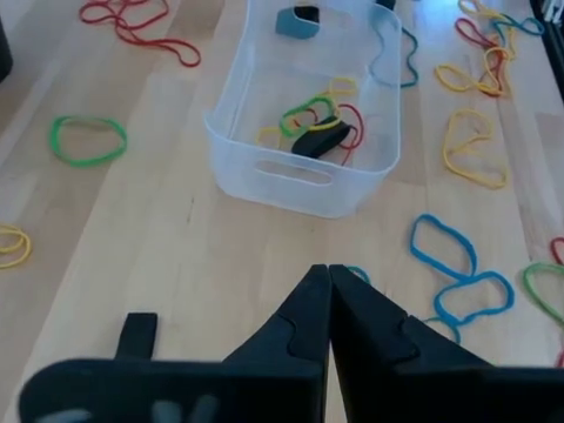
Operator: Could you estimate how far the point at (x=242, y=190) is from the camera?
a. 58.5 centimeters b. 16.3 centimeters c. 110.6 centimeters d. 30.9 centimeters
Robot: d. 30.9 centimeters
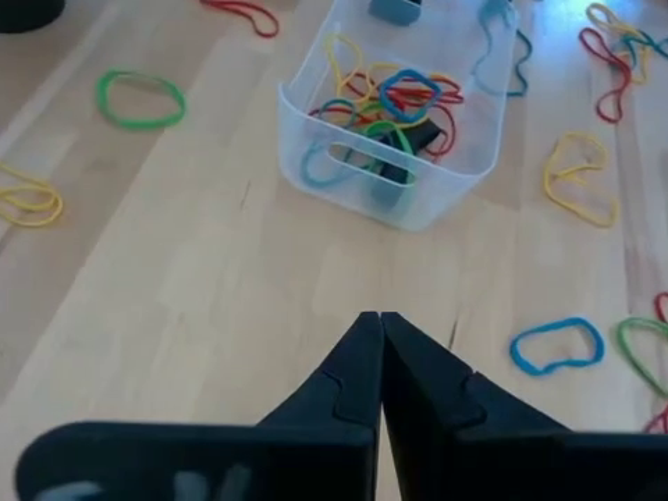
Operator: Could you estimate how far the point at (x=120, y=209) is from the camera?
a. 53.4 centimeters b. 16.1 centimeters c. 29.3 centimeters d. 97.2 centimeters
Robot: c. 29.3 centimeters
